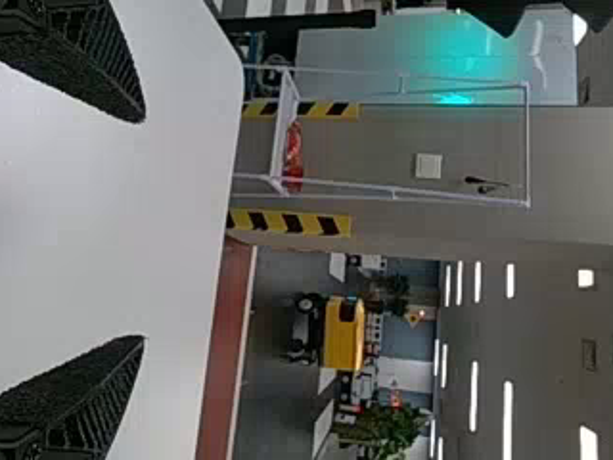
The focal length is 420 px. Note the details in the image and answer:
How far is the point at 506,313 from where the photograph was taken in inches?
239.91

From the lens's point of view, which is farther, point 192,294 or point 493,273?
point 493,273

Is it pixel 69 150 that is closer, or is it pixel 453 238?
pixel 69 150

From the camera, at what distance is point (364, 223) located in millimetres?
2092

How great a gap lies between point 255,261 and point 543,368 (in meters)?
3.506

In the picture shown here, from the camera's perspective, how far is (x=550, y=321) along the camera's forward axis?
4.388 meters

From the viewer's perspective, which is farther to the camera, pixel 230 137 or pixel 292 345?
pixel 292 345

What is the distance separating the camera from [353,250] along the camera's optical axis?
2659mm

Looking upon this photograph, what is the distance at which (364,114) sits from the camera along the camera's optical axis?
221.3cm

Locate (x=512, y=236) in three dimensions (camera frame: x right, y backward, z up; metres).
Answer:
(0.961, -1.920, -0.031)

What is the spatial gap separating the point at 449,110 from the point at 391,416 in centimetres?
814.7

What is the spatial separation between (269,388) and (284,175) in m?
2.365

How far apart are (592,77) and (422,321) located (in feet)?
30.622

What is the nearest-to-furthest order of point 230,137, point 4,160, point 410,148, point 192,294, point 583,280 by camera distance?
point 4,160
point 192,294
point 230,137
point 410,148
point 583,280

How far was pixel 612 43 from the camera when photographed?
3.543 metres

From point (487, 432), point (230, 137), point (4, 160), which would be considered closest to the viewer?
point (4, 160)

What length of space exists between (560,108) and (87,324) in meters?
2.280

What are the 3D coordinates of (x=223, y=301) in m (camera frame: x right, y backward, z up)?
(-0.524, -2.619, -0.452)

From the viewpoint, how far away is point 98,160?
32.8 cm

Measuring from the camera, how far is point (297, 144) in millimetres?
2048

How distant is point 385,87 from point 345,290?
5.947 m

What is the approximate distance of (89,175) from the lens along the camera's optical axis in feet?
1.046

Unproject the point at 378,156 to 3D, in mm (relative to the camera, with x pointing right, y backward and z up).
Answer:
(372, -2149, 383)
